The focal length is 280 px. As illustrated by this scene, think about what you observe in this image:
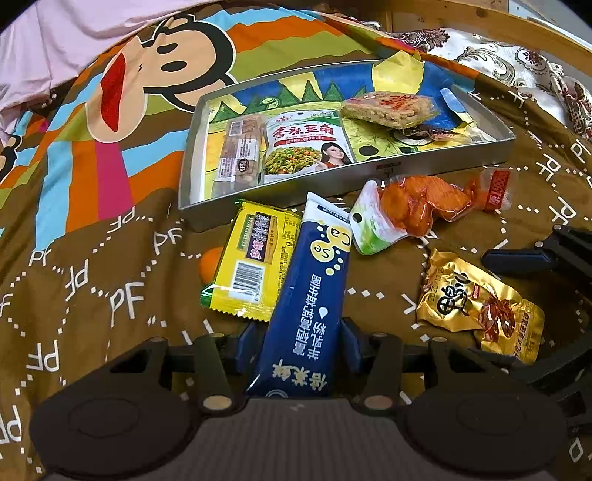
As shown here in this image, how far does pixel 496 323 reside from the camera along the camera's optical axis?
0.445 ft

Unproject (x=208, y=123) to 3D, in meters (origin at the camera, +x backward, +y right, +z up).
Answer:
(-0.342, -0.128, 0.189)

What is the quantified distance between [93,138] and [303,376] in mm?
419

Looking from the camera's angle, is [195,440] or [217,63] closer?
[195,440]

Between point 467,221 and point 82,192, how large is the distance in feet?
1.272

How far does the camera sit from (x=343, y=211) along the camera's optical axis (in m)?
0.210

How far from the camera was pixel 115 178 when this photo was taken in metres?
0.264

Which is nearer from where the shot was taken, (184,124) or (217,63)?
(184,124)

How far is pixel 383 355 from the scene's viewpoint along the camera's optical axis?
84mm

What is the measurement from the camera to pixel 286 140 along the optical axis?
275 millimetres

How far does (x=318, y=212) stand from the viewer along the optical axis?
19.1 centimetres

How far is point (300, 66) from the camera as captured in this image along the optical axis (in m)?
0.370

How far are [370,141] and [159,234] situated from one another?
0.230 meters

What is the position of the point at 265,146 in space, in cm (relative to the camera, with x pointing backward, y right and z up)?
(-29.1, -3.8, 12.5)

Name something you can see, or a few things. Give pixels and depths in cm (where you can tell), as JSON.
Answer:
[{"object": "floral-patterned cloth", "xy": [492, 55]}, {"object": "brown bedspread", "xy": [110, 281], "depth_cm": 16.7}]

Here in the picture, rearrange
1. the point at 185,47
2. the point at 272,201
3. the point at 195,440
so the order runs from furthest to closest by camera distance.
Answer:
the point at 185,47, the point at 272,201, the point at 195,440

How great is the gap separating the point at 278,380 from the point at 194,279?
10.7 cm

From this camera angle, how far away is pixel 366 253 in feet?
0.593
